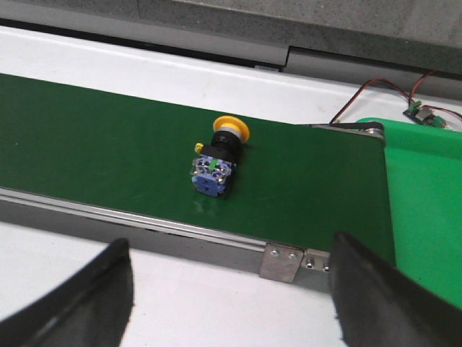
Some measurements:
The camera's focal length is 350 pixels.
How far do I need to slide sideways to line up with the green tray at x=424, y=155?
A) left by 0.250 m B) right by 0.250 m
B)
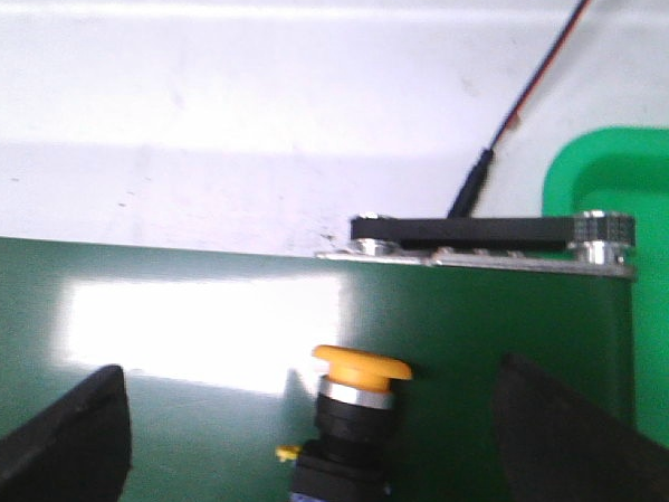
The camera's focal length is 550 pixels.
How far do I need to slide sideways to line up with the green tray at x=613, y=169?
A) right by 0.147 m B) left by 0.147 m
A)
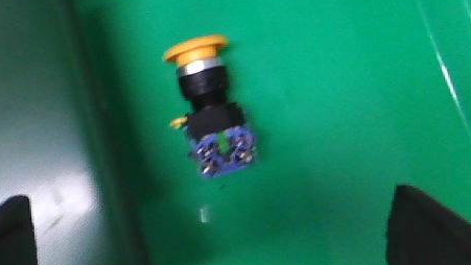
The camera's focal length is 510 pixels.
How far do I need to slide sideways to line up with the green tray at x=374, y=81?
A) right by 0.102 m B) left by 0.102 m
A)
